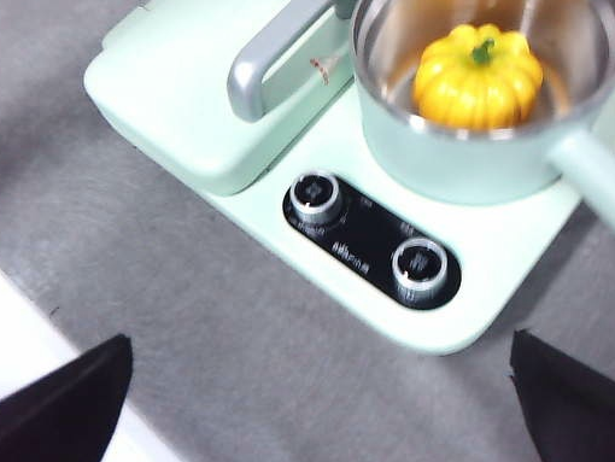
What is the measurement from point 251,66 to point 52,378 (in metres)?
0.284

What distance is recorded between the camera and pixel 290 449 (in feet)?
1.200

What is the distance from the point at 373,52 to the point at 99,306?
11.18 inches

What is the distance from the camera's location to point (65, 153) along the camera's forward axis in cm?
50.6

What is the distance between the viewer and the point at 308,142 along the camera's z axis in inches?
15.77

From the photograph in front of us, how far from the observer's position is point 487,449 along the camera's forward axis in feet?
1.131

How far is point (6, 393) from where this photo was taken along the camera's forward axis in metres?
0.417

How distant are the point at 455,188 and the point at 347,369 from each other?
0.477ft

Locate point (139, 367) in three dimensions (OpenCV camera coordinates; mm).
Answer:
(-124, 101, 408)

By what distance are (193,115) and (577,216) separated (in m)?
0.288

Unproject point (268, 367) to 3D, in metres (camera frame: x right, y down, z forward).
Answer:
(-0.028, 0.097, 0.391)

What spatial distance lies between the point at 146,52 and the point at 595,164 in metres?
0.322

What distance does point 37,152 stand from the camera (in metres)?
0.512

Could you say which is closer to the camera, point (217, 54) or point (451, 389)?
point (451, 389)

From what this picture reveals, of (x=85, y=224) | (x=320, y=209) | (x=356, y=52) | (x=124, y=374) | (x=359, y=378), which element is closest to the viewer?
(x=124, y=374)

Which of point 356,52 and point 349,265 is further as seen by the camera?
point 349,265

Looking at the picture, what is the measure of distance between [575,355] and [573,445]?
0.975 feet

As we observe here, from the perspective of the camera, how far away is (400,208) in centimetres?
36.5

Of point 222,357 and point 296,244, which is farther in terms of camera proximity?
point 222,357

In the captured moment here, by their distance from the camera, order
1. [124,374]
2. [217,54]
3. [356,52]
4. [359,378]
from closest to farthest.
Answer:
[124,374] < [356,52] < [359,378] < [217,54]

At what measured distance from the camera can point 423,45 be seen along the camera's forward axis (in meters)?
0.362

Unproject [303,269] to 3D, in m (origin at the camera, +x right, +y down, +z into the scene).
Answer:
(-0.003, 0.026, 0.364)

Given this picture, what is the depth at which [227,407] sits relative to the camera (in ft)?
1.262
